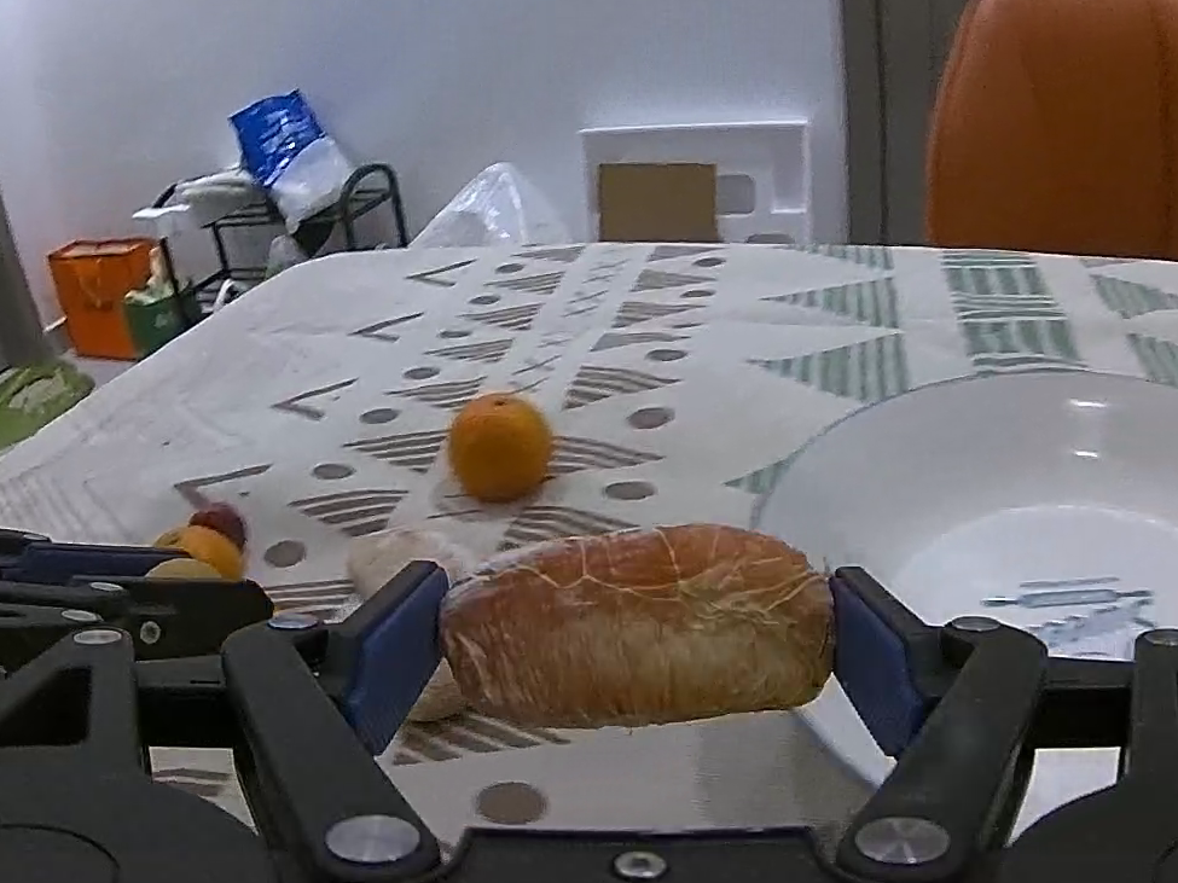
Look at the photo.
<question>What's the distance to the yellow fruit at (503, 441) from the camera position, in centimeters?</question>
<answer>33.4 centimeters</answer>
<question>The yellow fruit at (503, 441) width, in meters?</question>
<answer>0.040 meters</answer>
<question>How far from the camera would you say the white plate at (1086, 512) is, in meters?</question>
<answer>0.281 meters</answer>
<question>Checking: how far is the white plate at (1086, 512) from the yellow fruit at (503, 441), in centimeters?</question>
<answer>21.2 centimeters</answer>
